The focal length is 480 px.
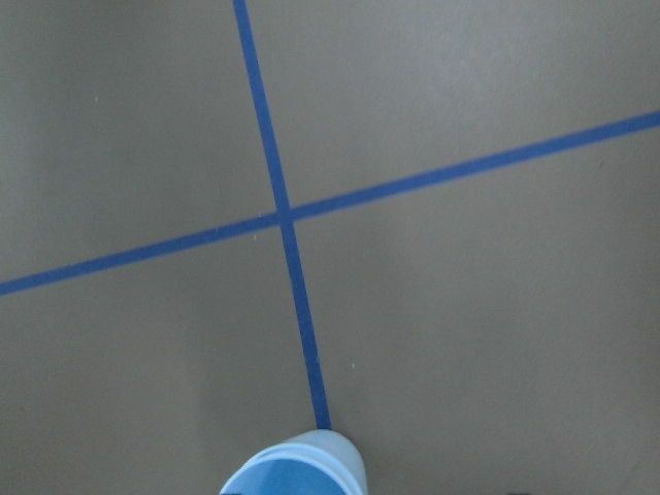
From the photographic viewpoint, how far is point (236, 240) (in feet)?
1.154

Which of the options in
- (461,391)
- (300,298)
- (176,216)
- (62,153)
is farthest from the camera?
(62,153)

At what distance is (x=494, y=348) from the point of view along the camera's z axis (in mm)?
313

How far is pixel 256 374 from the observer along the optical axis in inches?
13.19

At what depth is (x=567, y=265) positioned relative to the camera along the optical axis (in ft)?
1.027

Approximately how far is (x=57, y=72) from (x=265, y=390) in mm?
314

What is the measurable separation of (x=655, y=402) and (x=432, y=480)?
0.147 meters

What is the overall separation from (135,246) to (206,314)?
0.256 feet

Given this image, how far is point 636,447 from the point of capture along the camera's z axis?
0.292 meters

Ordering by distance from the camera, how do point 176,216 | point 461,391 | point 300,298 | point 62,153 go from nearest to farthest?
point 461,391 < point 300,298 < point 176,216 < point 62,153

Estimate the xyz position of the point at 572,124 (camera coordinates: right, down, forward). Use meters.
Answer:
(0.166, -0.083, 0.326)

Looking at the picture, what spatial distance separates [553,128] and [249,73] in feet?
0.744

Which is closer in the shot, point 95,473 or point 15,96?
point 95,473

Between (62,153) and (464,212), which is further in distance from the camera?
(62,153)

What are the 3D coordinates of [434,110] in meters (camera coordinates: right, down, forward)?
(0.075, -0.097, 0.342)

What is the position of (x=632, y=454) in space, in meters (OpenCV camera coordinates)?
(0.187, 0.129, 0.292)

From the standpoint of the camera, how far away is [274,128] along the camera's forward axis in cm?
36.0

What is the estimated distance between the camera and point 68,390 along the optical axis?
1.165 feet

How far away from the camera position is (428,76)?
0.346 meters

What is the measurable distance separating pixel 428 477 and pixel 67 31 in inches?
17.66

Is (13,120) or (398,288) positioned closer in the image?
(398,288)

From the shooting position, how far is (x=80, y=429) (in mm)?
350

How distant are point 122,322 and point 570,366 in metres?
0.315
